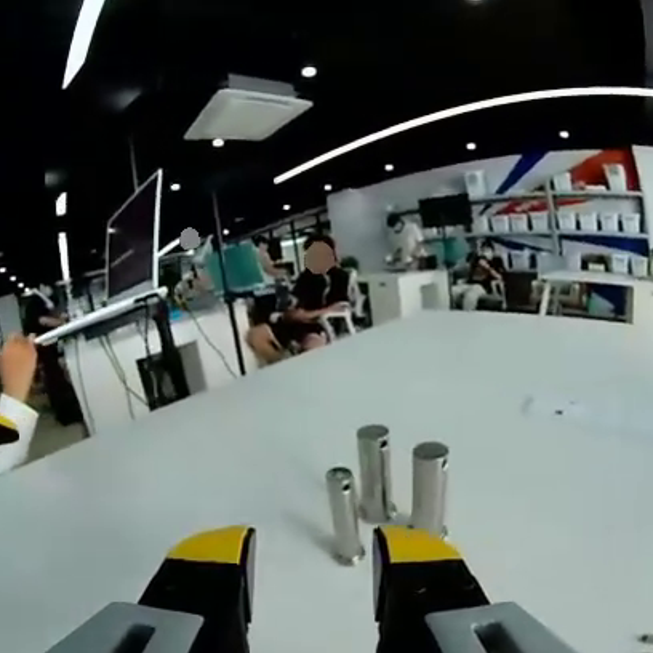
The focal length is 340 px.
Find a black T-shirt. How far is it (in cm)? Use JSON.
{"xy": [316, 292], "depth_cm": 240.6}
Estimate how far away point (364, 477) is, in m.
0.201
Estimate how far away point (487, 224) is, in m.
4.118
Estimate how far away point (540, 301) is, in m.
3.154
